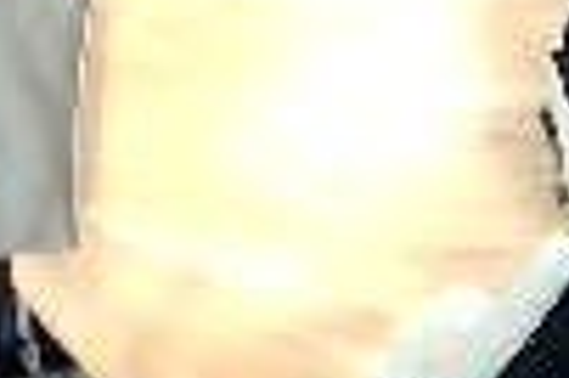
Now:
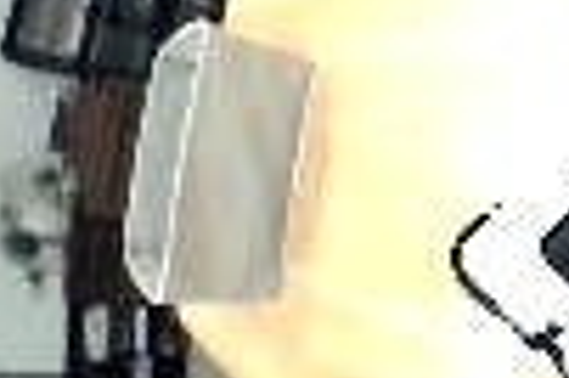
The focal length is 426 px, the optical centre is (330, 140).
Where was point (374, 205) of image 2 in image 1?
[141, 123]
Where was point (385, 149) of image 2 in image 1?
[148, 59]
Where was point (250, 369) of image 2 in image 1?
[66, 328]
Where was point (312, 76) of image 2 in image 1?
out of view
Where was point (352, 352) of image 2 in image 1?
[140, 292]
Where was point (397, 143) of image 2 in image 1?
[157, 50]
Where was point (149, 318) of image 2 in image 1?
hidden
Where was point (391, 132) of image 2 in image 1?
[152, 39]
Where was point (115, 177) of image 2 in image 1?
out of view
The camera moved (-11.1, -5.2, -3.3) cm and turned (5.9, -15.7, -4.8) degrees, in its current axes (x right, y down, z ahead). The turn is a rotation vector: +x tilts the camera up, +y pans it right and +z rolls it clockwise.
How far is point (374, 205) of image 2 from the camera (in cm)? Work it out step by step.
Same point in image 1: (141, 123)
Lens distortion: too large to triangulate
Depth ≈ 43.5 cm
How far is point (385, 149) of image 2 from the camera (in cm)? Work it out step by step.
Same point in image 1: (148, 59)
Lens distortion: too large to triangulate
Depth ≈ 43.6 cm
